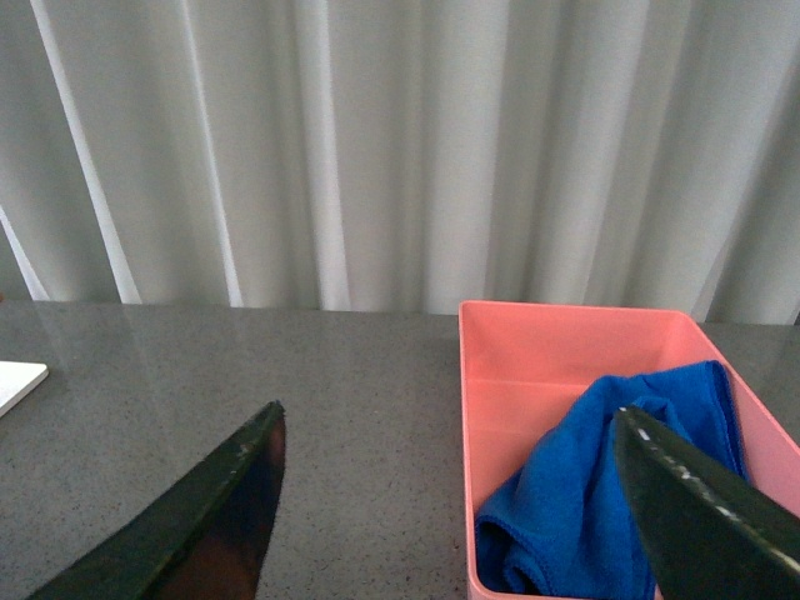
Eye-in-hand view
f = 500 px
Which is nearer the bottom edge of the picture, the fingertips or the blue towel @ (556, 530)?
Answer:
the blue towel @ (556, 530)
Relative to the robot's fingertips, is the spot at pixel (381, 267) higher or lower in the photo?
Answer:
higher
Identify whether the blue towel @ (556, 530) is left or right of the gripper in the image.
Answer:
right
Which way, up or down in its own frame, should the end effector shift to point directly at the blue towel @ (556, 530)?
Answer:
down
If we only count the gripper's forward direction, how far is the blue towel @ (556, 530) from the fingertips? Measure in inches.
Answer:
5.8 inches
